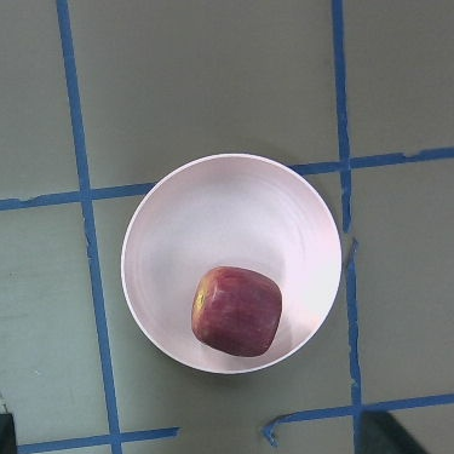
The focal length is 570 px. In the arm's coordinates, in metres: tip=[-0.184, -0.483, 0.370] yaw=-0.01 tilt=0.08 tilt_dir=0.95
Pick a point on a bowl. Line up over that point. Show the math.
Bowl: at (243, 211)
Going straight down, the gripper lands at: (148, 275)
Gap right in the picture: about 0.087 m
Gap up in the picture: about 0.057 m
Picture right, in the arm's axes = (cos(yaw), sin(yaw)) = (cos(-0.01), sin(-0.01)) = (1.000, -0.010)
Picture up, in the arm's axes = (-sin(yaw), cos(yaw)) = (0.010, 1.000)
Move = gap right * picture right + gap up * picture up = 0.087 * (1.000, -0.010) + 0.057 * (0.010, 1.000) = (0.088, 0.056) m
New position = tip + move = (-0.184, -0.483) + (0.088, 0.056) = (-0.096, -0.427) m
Distance to move = sqrt(0.088^2 + 0.056^2) = 0.104 m
Already lined up (within 0.02 m)? 0.104 >= 0.02, so no
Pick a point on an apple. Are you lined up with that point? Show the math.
Apple: at (237, 302)
Going straight down, the gripper lands at: (148, 275)
Gap right in the picture: about 0.070 m
Gap up in the picture: about -0.014 m
Picture right, in the arm's axes = (cos(yaw), sin(yaw)) = (cos(-0.01), sin(-0.01)) = (1.000, -0.010)
Picture up, in the arm's axes = (-sin(yaw), cos(yaw)) = (0.010, 1.000)
Move = gap right * picture right + gap up * picture up = 0.070 * (1.000, -0.010) + (-0.014) * (0.010, 1.000) = (0.070, -0.015) m
New position = tip + move = (-0.184, -0.483) + (0.070, -0.015) = (-0.114, -0.498) m
Distance to move = sqrt(0.070^2 + (-0.015)^2) = 0.072 m
Lined up (within 0.02 m)? 0.072 >= 0.02, so no
